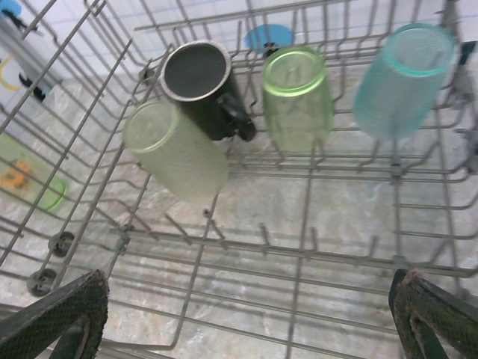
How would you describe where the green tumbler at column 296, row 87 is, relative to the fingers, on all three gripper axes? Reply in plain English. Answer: 0.047 m to the right, 0.030 m up and 0.220 m forward, relative to the hand.
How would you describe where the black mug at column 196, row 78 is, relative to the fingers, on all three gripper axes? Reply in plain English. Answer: 0.055 m to the left, 0.033 m up and 0.264 m forward, relative to the hand.
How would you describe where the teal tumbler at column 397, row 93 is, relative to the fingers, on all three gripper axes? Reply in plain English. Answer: 0.135 m to the right, 0.028 m up and 0.200 m forward, relative to the hand.
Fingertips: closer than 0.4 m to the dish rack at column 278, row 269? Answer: yes
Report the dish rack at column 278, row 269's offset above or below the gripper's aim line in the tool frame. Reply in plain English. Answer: The up/down offset of the dish rack at column 278, row 269 from the tool axis, in gripper coordinates, is 0.156 m down.
